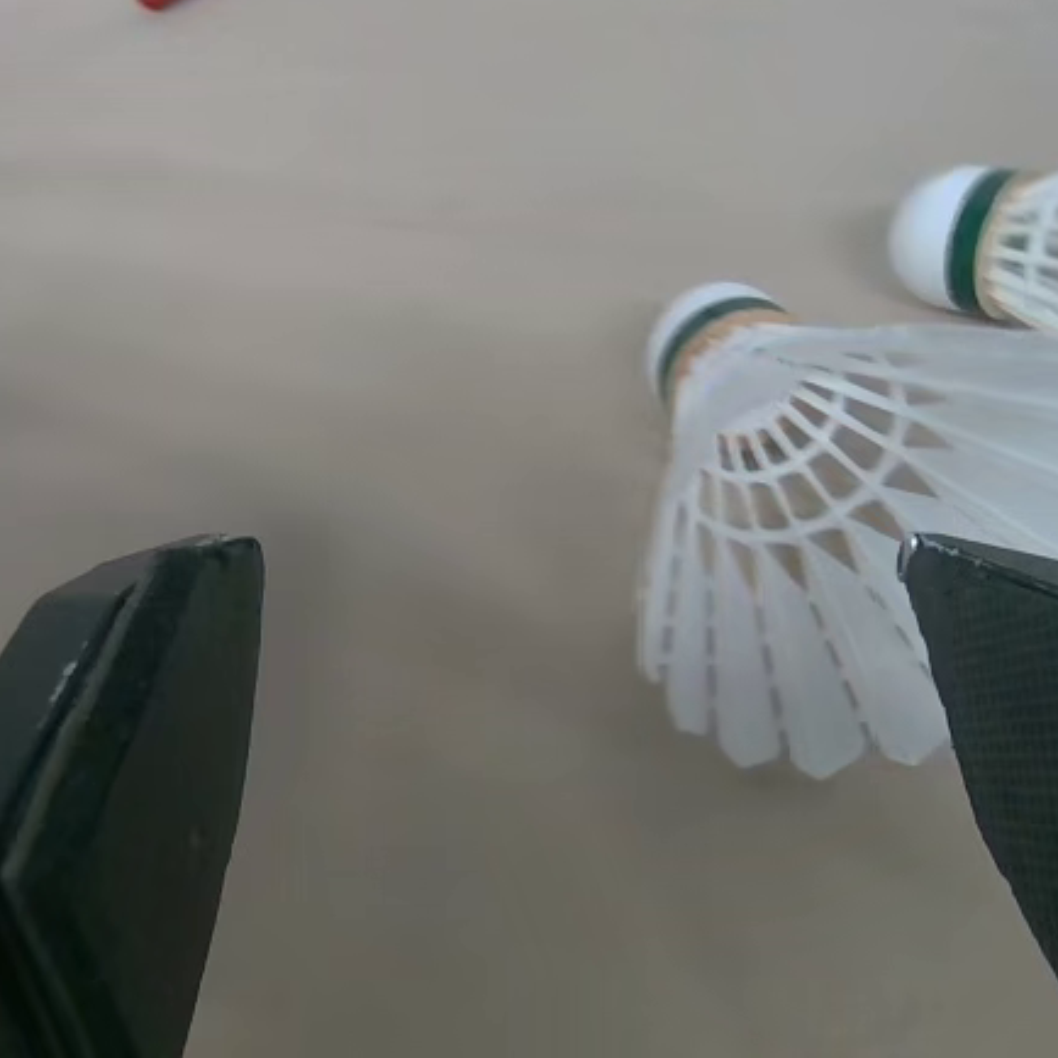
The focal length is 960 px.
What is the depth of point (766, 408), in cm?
15.8
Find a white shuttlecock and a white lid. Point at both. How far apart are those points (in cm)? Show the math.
White shuttlecock: pixel (830, 442), depth ≈ 15.0 cm
White lid: pixel (927, 215), depth ≈ 19.6 cm
Offset in the image plane ≈ 6.1 cm
Depth offset = 19.6 - 15.0 = 4.6 cm
Distance = √(offset in the image plane² + depth offset²) = √(6.1² + 4.6²) = 7.6 cm
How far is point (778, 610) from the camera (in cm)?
14.0
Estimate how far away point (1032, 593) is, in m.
0.08
